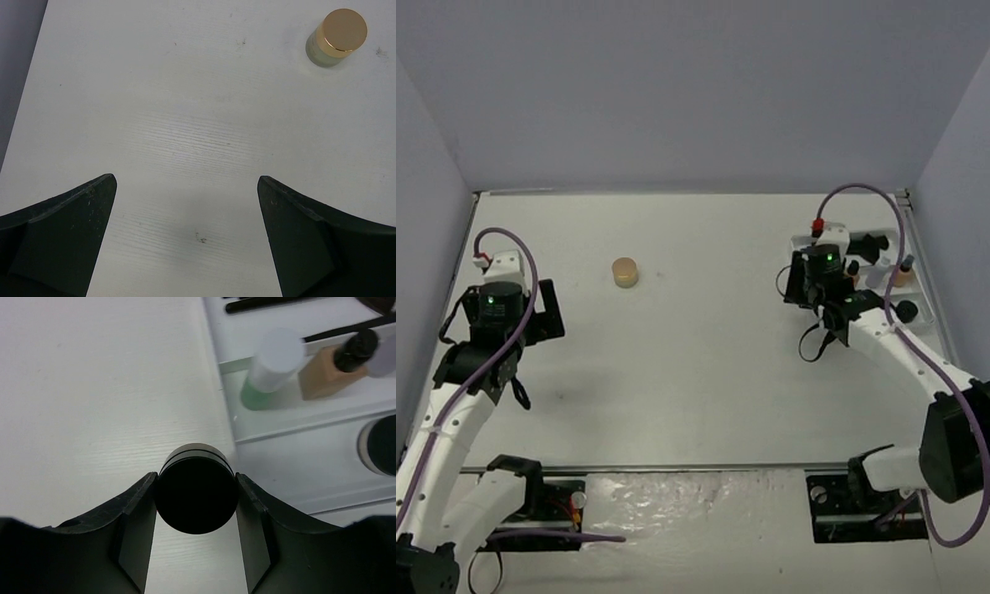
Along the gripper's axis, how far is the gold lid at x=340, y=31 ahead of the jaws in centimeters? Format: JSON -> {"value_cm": 21.4}
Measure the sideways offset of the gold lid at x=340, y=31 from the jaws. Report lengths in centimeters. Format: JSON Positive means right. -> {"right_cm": 17.9}
